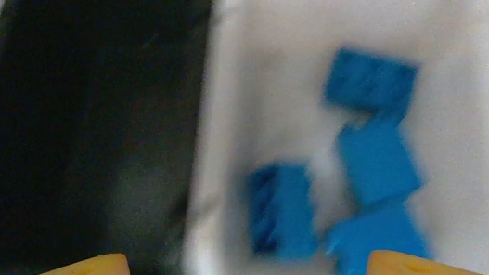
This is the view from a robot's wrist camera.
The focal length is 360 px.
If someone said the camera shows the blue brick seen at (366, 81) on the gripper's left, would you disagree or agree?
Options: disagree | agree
disagree
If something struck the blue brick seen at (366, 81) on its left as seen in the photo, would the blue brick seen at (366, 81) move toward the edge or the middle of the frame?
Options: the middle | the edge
the edge
